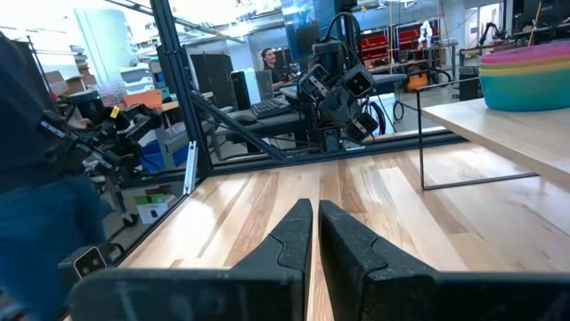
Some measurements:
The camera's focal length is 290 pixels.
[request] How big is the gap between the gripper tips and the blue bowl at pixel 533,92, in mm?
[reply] ~374 millimeters
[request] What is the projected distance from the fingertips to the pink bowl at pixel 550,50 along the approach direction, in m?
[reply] ~0.260 meters
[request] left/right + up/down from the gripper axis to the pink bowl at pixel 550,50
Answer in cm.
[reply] Right: 29.0 centimeters, up: 6.0 centimeters
